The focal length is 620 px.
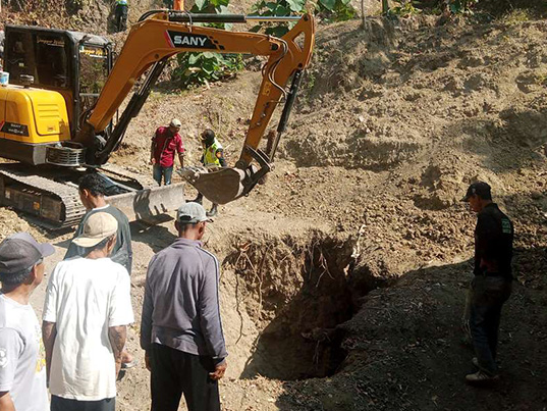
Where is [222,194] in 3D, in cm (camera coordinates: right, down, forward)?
(-67, -15, 823)

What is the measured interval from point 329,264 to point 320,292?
0.46 m

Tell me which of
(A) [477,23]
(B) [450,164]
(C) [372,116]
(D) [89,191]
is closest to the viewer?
(D) [89,191]

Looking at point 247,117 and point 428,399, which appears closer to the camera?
point 428,399

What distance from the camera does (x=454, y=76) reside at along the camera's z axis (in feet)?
40.0

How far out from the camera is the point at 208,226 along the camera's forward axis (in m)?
9.39

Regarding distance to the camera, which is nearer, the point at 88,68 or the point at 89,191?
the point at 89,191

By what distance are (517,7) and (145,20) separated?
33.7ft

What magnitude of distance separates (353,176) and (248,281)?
10.3ft

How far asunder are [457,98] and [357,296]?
15.7ft

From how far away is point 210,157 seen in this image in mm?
9854

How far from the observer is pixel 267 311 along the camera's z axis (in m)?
9.53

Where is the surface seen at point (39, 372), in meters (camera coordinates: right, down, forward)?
(-1.18, 0.84, 3.11)

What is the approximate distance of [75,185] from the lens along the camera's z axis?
30.6 ft

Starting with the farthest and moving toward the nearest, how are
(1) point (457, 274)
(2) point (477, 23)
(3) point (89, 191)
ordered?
(2) point (477, 23)
(1) point (457, 274)
(3) point (89, 191)

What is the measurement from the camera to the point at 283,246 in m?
9.56

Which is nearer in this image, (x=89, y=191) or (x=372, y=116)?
(x=89, y=191)

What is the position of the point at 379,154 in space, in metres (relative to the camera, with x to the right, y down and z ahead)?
(1.92, -0.92, 11.39)

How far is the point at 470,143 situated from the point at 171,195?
5056mm

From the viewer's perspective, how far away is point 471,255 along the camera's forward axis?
8795mm

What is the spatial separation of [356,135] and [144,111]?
17.7ft

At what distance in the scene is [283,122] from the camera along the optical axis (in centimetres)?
789

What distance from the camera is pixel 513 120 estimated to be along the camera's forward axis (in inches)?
431
